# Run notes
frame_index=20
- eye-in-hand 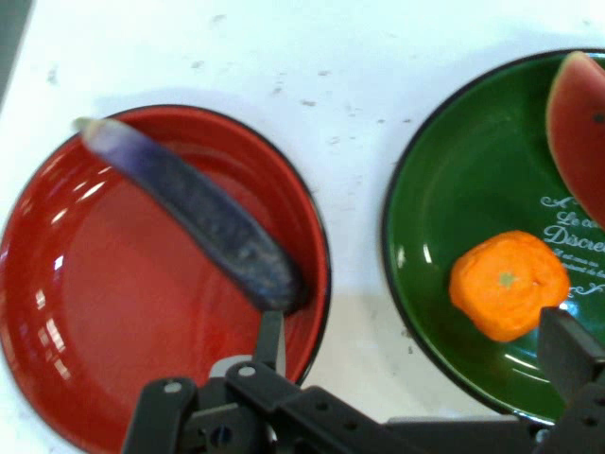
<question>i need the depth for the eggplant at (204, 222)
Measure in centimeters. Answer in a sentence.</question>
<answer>The eggplant at (204, 222) sits about 36.2 centimetres away.</answer>
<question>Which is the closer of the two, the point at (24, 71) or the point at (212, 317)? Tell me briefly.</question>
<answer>Going with the point at (212, 317).</answer>
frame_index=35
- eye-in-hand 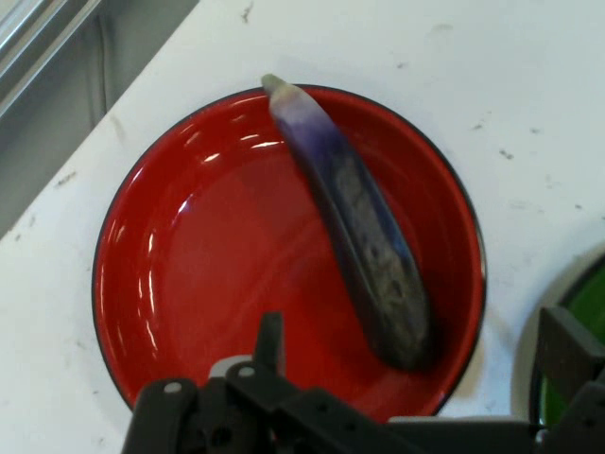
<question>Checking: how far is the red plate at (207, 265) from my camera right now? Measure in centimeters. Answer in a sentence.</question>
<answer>It's about 39.0 centimetres away.</answer>
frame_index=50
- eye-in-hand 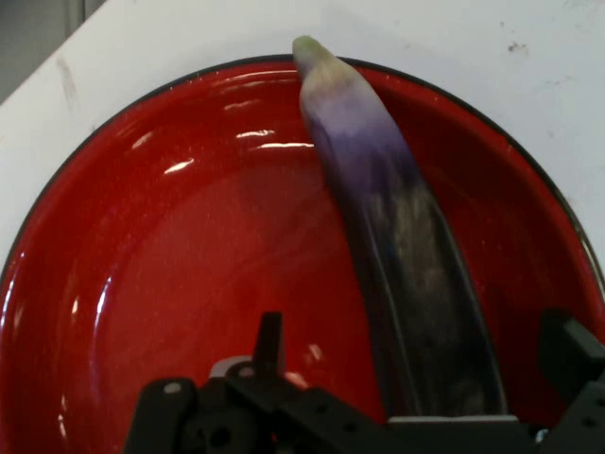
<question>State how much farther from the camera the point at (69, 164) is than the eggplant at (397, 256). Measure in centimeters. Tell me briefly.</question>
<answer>Around 3.7 centimetres deeper.</answer>
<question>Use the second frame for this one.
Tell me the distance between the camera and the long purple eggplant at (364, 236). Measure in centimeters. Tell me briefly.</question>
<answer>Roughly 33.2 centimetres from the viewpoint.</answer>
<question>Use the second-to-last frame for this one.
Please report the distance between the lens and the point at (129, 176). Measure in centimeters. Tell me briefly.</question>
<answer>37.8 centimetres, roughly.</answer>
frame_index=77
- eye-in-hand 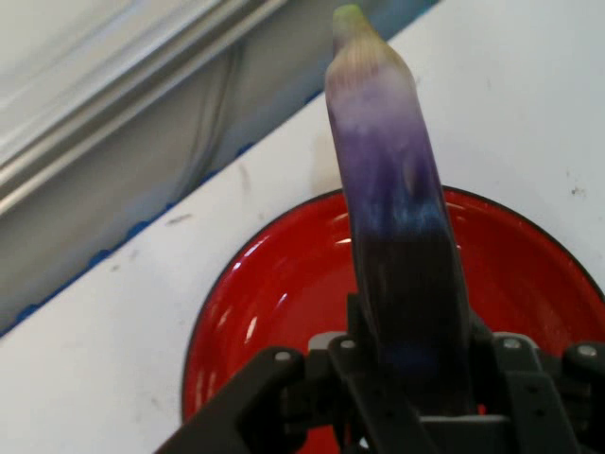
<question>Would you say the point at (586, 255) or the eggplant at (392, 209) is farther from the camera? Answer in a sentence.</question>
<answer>That would be the point at (586, 255).</answer>
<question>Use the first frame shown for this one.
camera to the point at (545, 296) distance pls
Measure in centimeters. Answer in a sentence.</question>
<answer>That's 31.4 centimetres.</answer>
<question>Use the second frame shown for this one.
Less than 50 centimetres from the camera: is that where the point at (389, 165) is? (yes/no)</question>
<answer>yes</answer>
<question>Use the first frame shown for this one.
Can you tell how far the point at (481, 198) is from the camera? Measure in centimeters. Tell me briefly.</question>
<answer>37.1 centimetres or so.</answer>
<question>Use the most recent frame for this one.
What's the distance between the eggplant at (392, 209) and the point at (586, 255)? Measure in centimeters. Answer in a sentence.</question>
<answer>I get 24.4 centimetres.</answer>
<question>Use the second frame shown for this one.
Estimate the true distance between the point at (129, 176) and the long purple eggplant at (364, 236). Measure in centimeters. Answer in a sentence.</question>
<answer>That's roughly 16.2 centimetres.</answer>
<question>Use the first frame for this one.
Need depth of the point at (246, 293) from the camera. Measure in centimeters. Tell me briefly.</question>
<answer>Estimated at 36.2 centimetres.</answer>
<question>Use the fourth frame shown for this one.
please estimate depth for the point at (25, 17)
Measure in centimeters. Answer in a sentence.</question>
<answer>The camera is 45.1 centimetres from the point at (25, 17).</answer>
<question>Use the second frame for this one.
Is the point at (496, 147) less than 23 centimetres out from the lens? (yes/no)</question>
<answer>no</answer>
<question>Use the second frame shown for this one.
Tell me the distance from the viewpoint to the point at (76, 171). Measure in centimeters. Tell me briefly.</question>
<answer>Close to 42.6 centimetres.</answer>
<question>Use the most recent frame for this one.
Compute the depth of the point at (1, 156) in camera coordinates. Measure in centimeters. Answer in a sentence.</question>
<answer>The point at (1, 156) sits about 42.6 centimetres away.</answer>
